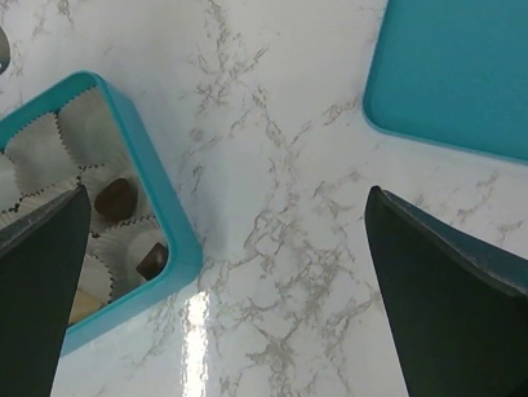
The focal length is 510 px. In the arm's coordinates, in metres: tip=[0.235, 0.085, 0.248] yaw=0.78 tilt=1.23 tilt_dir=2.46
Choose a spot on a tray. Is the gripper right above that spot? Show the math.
Tray: pixel (510, 56)
Going straight down, the gripper lands at: (323, 267)
Offset right in the image ≈ 0.149 m
Offset up in the image ≈ 0.146 m
Image right, in the arm's axes = (cos(yaw), sin(yaw)) = (cos(0.78), sin(0.78)) = (0.711, 0.703)
Image up, in the arm's axes = (-sin(yaw), cos(yaw)) = (-0.703, 0.711)
Move = offset right × image right + offset up × image up = 0.149 × (0.711, 0.703) + 0.146 × (-0.703, 0.711) = (0.003, 0.209) m
New position = tip + move = (0.235, 0.085) + (0.003, 0.209) = (0.238, 0.294) m
Length of the move = √(0.003² + 0.209²) = 0.209 m
Lined up (within 0.02 m)? 0.209 ≥ 0.02, so no
